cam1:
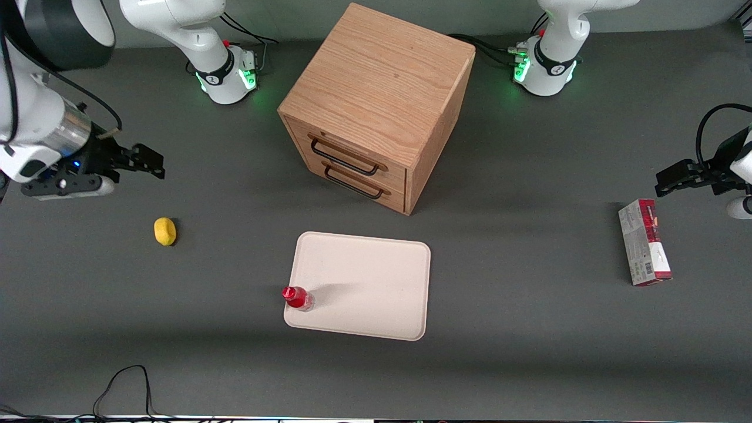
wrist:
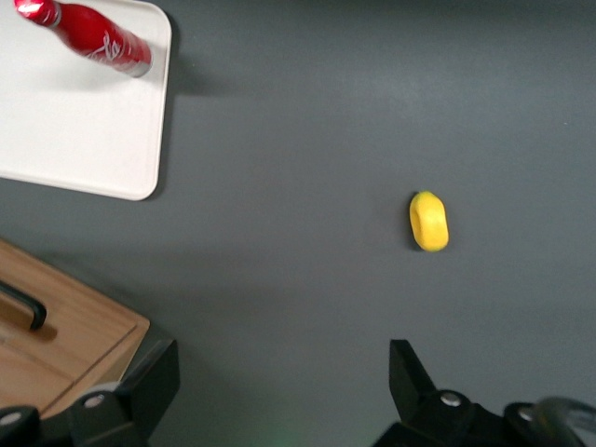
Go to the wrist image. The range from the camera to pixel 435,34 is 47.7 cm.
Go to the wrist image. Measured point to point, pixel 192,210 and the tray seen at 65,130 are 20.9 cm apart.
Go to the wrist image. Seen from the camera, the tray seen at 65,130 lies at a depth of 50.5 cm.
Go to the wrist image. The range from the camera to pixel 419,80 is 48.9 cm.
